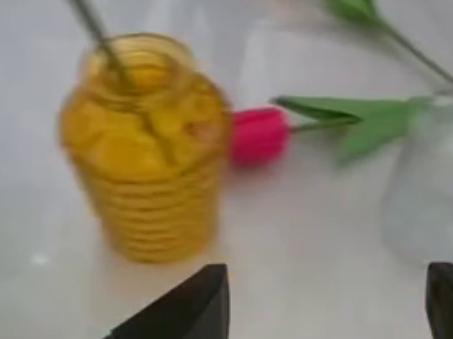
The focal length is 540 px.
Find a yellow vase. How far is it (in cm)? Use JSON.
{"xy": [145, 148], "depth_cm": 21.4}
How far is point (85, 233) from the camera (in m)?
0.282
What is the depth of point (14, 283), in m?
0.262
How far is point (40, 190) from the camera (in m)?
0.297
